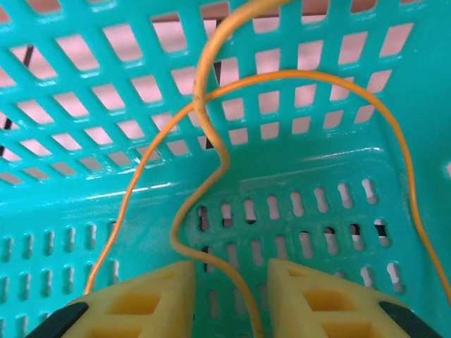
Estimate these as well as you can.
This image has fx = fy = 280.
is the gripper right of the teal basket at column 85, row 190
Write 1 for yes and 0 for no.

1

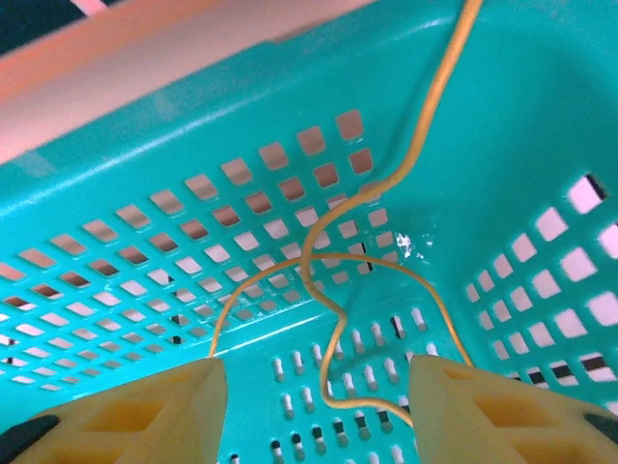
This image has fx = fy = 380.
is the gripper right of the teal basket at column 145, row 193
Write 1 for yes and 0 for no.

1

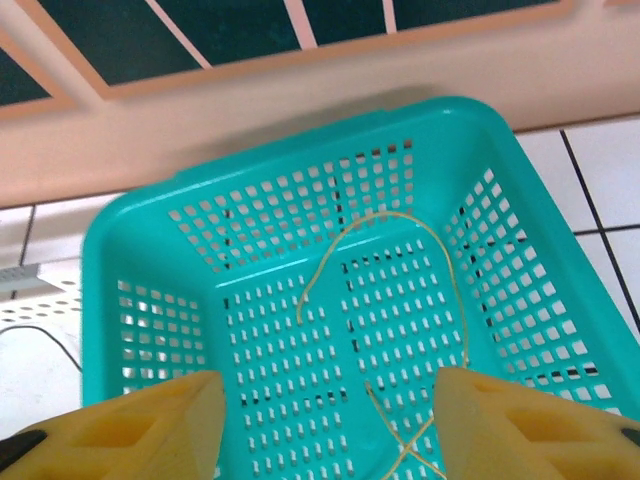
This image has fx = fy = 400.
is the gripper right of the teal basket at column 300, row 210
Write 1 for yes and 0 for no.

1

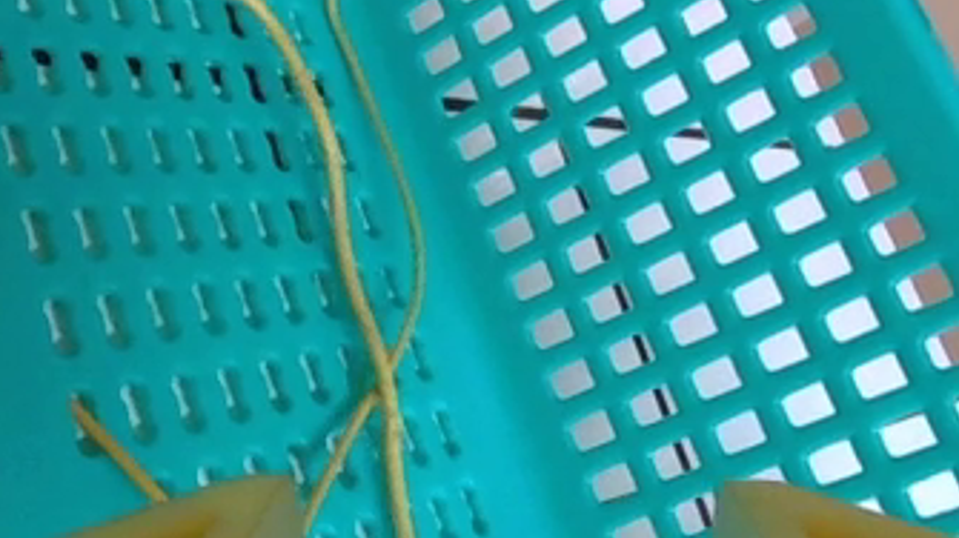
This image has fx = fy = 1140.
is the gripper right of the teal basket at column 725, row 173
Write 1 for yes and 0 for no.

0

